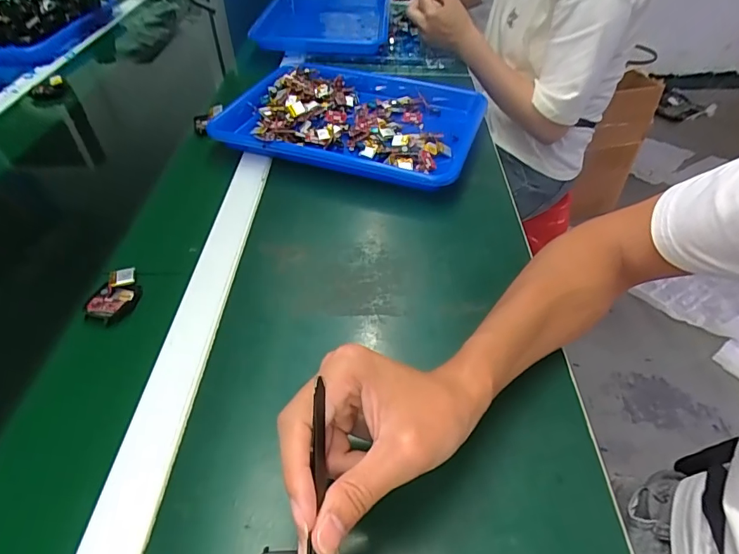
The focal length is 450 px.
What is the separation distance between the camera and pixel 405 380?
10.00 inches

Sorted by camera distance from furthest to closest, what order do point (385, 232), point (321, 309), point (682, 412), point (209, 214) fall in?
1. point (682, 412)
2. point (209, 214)
3. point (385, 232)
4. point (321, 309)

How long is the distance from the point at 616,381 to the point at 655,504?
79.4 centimetres

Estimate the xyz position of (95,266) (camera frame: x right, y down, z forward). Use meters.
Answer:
(-0.811, -0.031, 1.337)

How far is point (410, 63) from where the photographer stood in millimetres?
809

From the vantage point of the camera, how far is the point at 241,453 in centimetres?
32.2

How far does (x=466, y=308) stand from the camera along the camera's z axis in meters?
0.415

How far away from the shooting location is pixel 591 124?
87.9 cm

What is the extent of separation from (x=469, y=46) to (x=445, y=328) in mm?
637

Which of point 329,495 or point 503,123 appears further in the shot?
point 503,123

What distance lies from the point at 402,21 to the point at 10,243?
43.86 inches

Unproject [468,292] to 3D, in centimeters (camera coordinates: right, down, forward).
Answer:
(9.4, 1.5, 42.9)

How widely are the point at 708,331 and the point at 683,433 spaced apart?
33.7cm

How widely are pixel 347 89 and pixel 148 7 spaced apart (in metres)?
0.745

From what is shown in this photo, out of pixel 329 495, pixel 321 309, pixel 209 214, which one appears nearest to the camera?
pixel 329 495

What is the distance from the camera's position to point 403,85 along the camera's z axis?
2.326 feet

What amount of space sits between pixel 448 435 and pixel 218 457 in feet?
0.561

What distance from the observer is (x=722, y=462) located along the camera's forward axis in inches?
18.30

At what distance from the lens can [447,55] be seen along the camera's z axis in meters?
0.801

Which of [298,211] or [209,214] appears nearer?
[298,211]

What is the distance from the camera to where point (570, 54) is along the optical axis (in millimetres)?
712

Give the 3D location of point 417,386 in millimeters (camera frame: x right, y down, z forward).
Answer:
(27, 62, 256)

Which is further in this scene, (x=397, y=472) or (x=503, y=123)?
(x=503, y=123)
